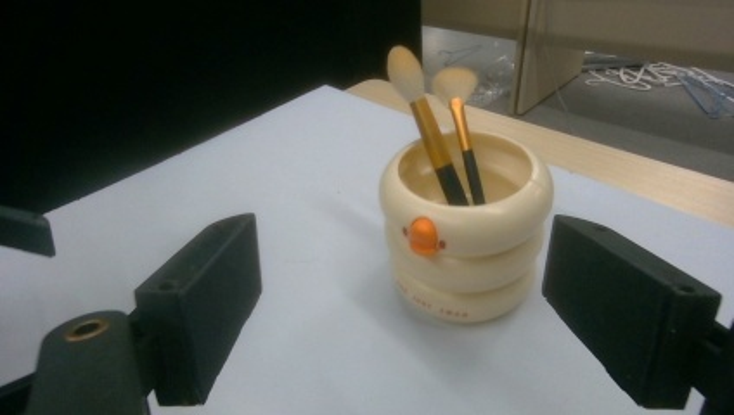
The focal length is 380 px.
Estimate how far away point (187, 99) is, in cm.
78.9
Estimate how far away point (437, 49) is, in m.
2.387
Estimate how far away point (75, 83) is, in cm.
64.1
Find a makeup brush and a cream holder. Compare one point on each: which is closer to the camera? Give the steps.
Makeup brush: at (404, 64), depth ≈ 23.0 cm
Cream holder: at (464, 248), depth ≈ 19.8 cm
Compare the depths: 19.8 < 23.0
Closer to the camera: cream holder
